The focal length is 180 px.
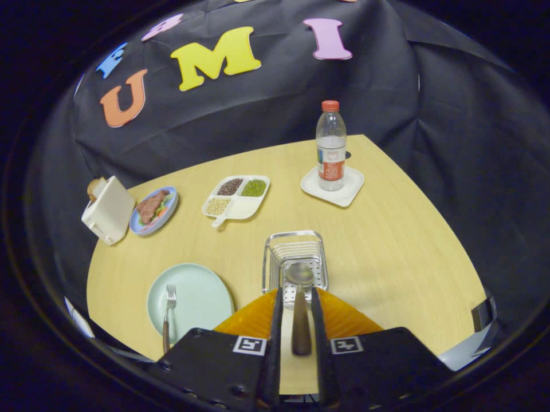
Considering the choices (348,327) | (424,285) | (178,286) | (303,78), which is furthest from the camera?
(303,78)

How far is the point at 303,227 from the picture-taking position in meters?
0.362

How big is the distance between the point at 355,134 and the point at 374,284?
2.455ft

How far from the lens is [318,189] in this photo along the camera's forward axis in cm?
43.2

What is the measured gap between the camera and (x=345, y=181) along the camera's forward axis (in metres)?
0.431

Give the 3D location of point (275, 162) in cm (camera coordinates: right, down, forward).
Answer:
(0.0, -16.3, 58.5)

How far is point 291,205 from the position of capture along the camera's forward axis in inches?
16.43

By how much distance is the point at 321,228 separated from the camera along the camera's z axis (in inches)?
13.84

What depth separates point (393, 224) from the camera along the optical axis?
0.315m

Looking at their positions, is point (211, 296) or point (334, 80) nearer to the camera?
point (211, 296)

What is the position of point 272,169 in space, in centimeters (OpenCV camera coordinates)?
(-1.0, -12.6, 55.3)

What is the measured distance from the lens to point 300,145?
65.4cm

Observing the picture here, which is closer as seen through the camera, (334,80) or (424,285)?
(424,285)

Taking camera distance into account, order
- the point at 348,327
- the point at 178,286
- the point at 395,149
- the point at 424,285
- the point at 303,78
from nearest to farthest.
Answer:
the point at 348,327 < the point at 424,285 < the point at 178,286 < the point at 303,78 < the point at 395,149

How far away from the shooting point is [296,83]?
0.576m

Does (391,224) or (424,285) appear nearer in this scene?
(424,285)

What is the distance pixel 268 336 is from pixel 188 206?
1.618ft

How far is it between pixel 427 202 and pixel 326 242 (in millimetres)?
279

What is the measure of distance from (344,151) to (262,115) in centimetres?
49.1

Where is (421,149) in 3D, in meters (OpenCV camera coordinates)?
(0.658, -0.315, 0.606)

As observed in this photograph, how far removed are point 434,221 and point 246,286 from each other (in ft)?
1.358

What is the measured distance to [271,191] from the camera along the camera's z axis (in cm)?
46.8

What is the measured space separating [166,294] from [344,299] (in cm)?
33.3
